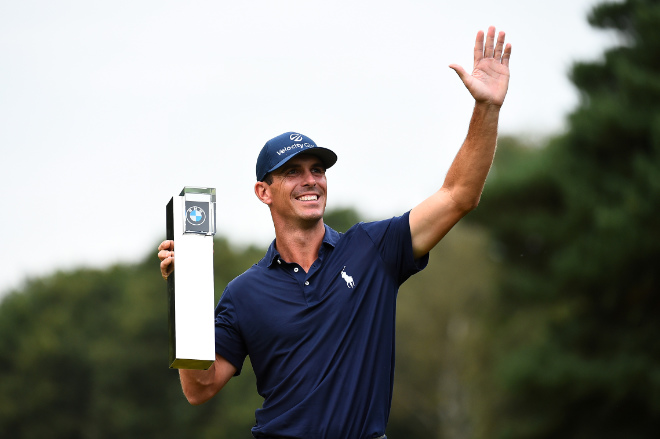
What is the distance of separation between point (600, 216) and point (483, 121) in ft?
156

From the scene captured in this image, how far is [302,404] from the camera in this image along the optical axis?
35.4ft

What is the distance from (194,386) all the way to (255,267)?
1.05 meters

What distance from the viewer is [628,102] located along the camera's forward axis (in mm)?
59844

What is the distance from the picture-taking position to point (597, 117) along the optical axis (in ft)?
199

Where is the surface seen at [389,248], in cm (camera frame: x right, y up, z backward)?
(35, -17, -1141)

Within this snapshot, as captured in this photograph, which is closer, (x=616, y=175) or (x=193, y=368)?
(x=193, y=368)

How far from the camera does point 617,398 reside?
5556 cm

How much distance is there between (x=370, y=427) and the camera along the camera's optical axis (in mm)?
10687

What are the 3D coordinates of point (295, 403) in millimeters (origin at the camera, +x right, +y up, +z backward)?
(-195, -1039, -10953)

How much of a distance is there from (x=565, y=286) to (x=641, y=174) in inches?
242

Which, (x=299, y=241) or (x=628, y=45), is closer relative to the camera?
(x=299, y=241)

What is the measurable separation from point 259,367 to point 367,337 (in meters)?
0.80

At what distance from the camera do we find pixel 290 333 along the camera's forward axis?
36.7 feet

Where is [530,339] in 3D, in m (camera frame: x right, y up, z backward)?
(7.13, -4.27, -69.00)

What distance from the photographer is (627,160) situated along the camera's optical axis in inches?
2378

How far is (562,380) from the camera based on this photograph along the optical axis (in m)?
57.2

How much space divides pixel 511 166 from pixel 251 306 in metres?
60.7

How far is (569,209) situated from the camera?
62.5 metres

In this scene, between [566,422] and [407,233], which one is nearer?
[407,233]

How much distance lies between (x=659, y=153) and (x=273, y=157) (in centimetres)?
4517

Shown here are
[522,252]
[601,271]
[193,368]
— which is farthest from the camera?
[522,252]

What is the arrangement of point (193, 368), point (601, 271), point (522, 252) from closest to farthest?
point (193, 368) < point (601, 271) < point (522, 252)
